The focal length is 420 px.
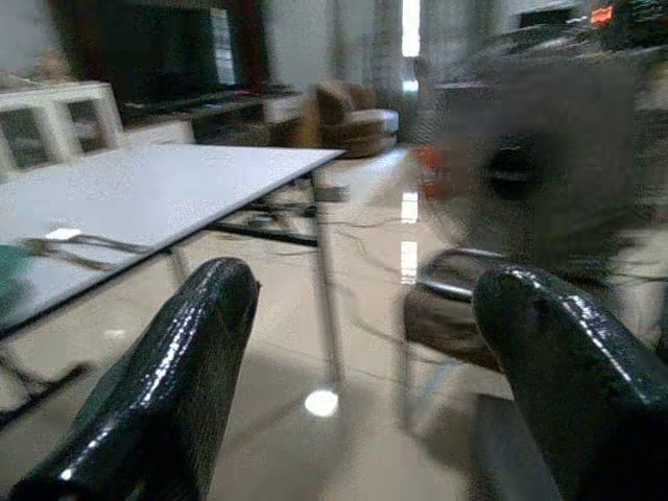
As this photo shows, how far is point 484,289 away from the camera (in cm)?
10.1

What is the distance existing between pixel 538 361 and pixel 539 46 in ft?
2.978

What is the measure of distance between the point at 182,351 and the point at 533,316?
0.064m

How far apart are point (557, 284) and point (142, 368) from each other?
0.075 metres

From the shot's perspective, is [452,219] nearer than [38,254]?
No

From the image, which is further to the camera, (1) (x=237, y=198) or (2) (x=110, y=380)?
(1) (x=237, y=198)

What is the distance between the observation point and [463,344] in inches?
32.46

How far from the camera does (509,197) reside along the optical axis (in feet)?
2.640

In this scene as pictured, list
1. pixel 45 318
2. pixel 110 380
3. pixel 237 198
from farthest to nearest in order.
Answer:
pixel 237 198
pixel 45 318
pixel 110 380

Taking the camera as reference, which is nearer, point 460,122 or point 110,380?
point 110,380

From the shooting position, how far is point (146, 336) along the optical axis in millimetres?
69

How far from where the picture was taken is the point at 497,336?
0.095m

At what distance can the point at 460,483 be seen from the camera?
2.956ft

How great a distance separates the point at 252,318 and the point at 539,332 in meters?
0.064

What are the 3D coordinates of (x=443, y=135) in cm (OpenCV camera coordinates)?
(21.9, -22.3, 85.0)

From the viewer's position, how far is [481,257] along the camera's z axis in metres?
0.932

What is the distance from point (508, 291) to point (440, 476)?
3.219 feet

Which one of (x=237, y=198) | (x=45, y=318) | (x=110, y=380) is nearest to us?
(x=110, y=380)

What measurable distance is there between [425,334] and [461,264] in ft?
0.595

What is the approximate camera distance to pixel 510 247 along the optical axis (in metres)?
0.879

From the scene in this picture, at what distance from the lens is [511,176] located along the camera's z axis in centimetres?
79.4

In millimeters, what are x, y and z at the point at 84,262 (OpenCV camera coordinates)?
(-317, 21, 534)

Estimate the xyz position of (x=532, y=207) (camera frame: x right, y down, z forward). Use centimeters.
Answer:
(38.6, -7.5, 82.1)
